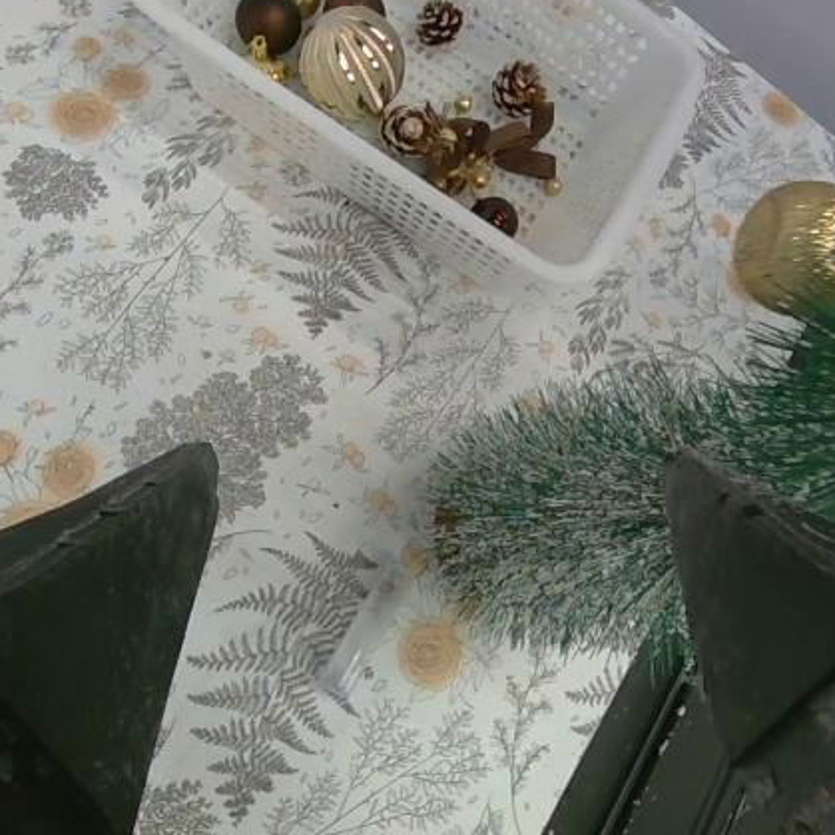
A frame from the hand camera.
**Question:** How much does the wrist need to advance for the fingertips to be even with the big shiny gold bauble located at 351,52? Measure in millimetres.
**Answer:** Roughly 422 millimetres ahead of the tips.

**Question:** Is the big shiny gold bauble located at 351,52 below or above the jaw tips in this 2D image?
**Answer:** In the 2D image, the big shiny gold bauble located at 351,52 is above the jaw tips.

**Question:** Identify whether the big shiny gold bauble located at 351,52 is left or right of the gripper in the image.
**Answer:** Left.

